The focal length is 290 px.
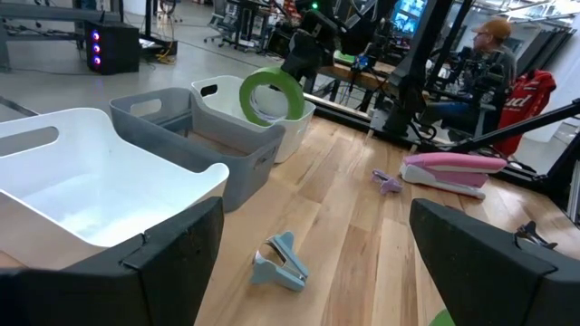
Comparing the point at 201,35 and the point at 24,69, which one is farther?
the point at 201,35

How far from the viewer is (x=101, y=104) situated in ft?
8.258

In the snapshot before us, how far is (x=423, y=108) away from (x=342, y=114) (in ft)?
0.667

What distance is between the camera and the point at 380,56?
71.51 inches

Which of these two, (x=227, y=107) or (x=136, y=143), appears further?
(x=227, y=107)

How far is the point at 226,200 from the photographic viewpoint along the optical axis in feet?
1.132

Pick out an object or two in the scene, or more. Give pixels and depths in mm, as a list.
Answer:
- bright green tape roll (270, 95): 556 mm

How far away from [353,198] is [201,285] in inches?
15.15

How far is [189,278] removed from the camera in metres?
0.080

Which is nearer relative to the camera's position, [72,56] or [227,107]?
[227,107]

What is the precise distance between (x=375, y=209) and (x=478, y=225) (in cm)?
37.1

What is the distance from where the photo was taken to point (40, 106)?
88.65 inches

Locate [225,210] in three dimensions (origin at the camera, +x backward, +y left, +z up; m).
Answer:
(-0.353, 0.080, -0.054)

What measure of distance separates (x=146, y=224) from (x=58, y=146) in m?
0.126

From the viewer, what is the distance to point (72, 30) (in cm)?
353.8

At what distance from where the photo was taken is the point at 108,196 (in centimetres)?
32.5

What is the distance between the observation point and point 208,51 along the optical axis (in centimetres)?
506.8

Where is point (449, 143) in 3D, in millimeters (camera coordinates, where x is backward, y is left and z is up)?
(-764, -411, 58)
